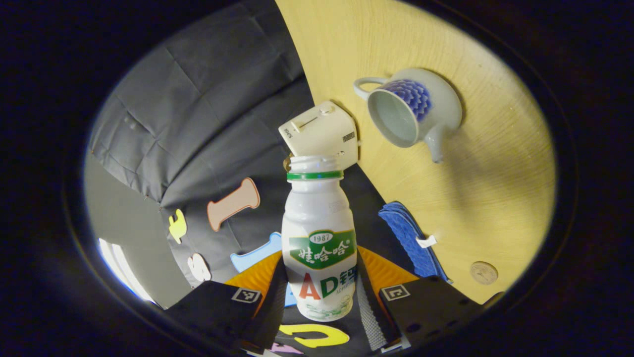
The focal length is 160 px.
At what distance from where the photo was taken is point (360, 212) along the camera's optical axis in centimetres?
51.0

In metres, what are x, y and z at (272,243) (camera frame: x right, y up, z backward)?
(-0.157, -0.255, -0.520)

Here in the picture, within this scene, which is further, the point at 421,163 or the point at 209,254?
the point at 209,254

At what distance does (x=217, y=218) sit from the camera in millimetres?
621

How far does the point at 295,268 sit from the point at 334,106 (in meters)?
0.372

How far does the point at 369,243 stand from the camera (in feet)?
1.564

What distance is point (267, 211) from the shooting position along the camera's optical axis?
56.9cm

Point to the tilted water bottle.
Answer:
(319, 238)

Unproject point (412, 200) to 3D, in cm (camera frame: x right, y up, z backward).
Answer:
(24.9, -5.3, -35.0)

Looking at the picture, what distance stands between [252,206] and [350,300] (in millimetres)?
564

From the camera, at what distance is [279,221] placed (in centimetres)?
54.6

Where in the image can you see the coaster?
[484,272]

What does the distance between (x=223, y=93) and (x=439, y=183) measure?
0.856 meters

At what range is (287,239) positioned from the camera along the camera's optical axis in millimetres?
104

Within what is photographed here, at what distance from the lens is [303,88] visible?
0.640 meters

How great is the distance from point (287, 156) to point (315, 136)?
1.012 feet

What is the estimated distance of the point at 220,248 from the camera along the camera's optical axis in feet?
1.880

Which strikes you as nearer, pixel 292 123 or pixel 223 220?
pixel 292 123

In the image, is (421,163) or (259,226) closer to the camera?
(421,163)
